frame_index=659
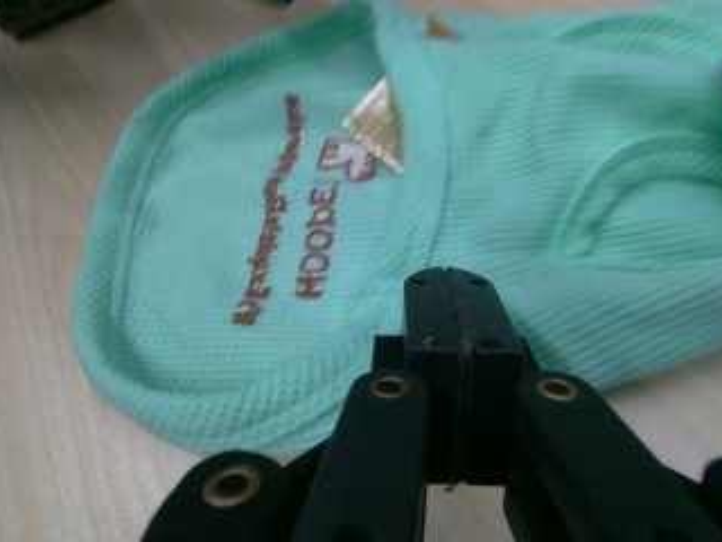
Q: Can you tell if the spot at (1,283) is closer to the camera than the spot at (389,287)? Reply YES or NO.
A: NO
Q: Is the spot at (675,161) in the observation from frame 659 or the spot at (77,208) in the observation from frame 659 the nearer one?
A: the spot at (675,161) in the observation from frame 659
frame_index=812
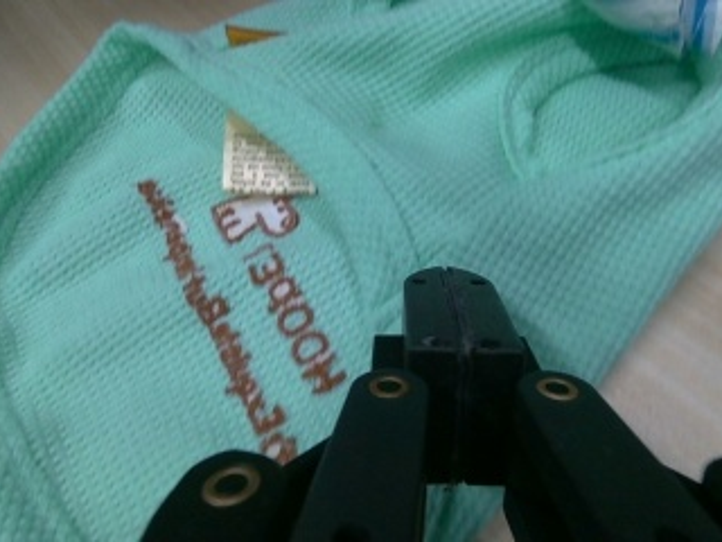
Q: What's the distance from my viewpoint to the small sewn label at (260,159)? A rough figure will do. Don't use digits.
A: thirteen centimetres
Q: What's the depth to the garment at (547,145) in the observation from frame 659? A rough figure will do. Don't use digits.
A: twelve centimetres
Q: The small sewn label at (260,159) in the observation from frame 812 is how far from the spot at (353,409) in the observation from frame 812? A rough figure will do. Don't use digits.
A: eight centimetres
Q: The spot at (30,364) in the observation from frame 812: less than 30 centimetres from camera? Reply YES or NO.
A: YES
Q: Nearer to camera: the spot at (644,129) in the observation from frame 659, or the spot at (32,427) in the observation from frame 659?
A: the spot at (644,129) in the observation from frame 659
